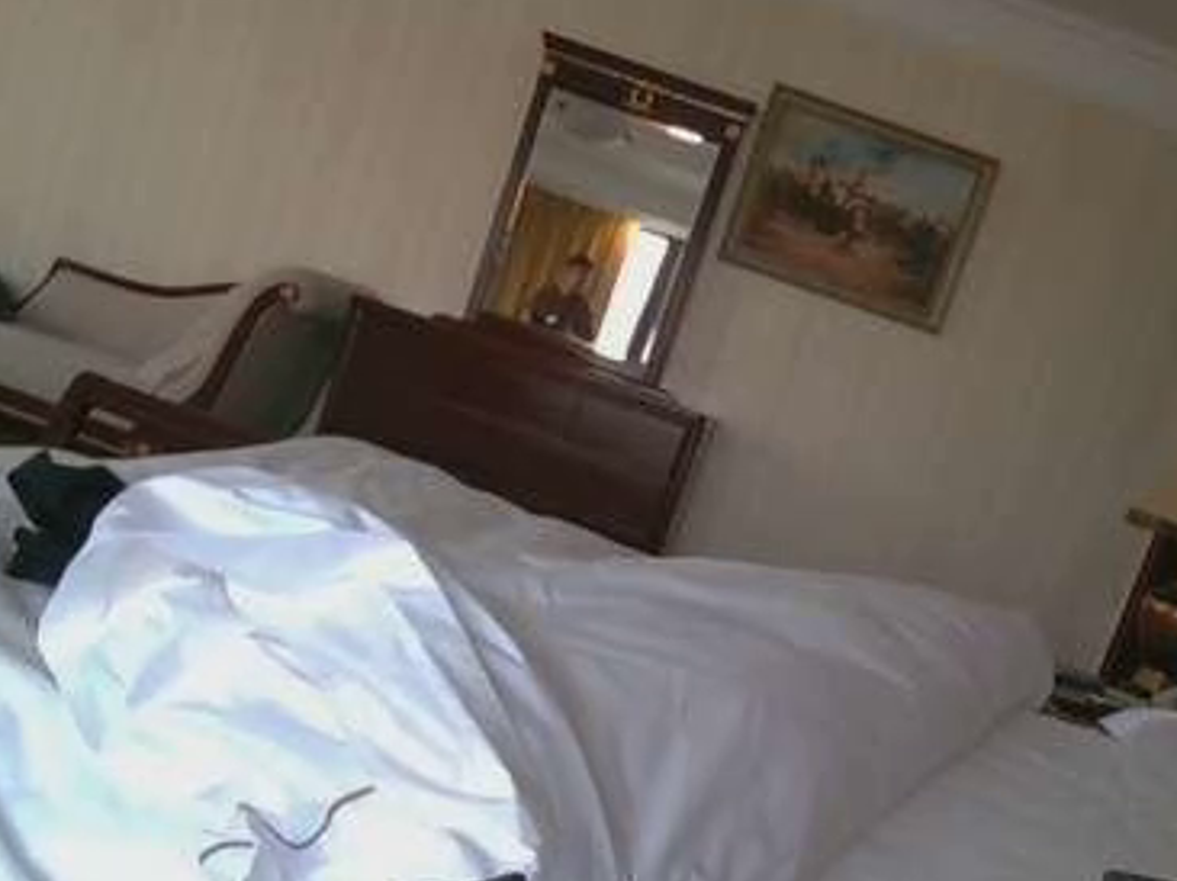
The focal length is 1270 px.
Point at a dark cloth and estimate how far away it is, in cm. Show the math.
Position in the image: (59, 496)
Edge pixels: (6, 565), (74, 467)
Apparent size = √((74 - 6)² + (565 - 467)²) = 119 px
Real size ≈ 9.8 cm
Depth = focal length × real size / apparent size = 1270 × 9.8 / 119 = 104.6 cm
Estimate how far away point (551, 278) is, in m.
4.204
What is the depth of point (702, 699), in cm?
105.2
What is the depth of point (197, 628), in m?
0.873
